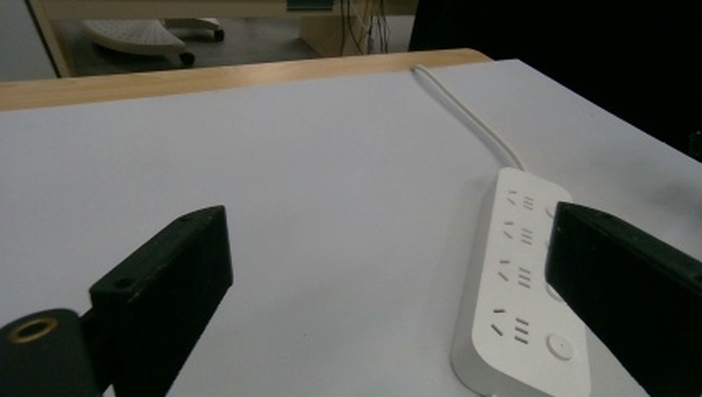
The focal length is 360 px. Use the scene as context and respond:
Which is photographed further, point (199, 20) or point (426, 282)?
point (199, 20)

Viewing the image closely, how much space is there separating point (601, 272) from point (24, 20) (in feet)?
4.866

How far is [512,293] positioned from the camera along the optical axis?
0.228 metres

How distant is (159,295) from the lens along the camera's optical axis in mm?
67

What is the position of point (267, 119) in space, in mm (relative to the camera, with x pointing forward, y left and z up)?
(378, 88, 83)

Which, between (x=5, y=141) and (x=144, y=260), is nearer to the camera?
(x=144, y=260)

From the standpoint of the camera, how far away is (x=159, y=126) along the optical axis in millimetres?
340

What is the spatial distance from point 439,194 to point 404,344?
0.155 m

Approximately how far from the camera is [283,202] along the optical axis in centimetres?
29.5

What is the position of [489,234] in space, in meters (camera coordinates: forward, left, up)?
(0.263, -0.101, -0.026)

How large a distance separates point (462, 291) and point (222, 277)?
208 mm

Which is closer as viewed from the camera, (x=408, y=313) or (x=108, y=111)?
(x=408, y=313)

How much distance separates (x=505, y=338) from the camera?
20.4 centimetres

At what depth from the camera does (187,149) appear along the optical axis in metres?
0.323

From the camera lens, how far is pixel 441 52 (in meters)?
0.673

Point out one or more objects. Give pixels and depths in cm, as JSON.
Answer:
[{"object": "power strip", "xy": [519, 280], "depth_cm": 23.6}]

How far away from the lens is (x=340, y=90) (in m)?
0.453
